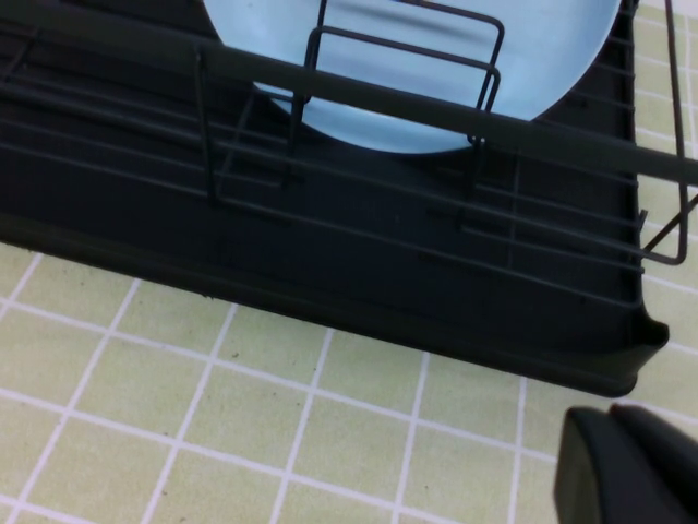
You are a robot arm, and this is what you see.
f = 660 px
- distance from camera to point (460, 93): 33.6 centimetres
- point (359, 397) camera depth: 28.9 centimetres
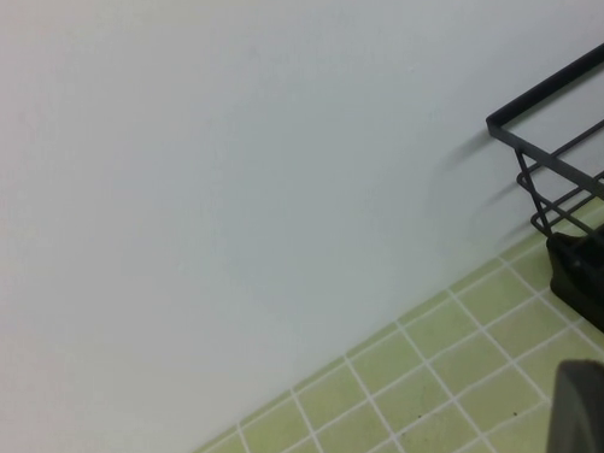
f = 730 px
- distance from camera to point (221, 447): 49.6 centimetres
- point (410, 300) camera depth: 51.0 centimetres
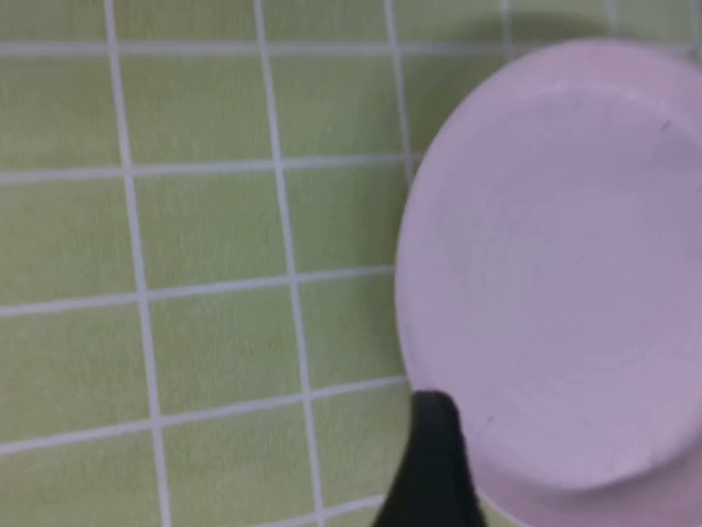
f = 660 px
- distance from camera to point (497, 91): 24.4 centimetres
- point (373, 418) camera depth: 22.7 centimetres
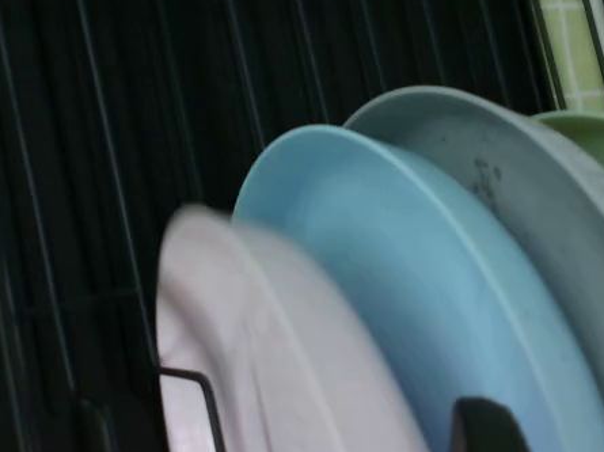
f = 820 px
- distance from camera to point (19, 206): 27.9 centimetres
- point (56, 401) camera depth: 27.3 centimetres
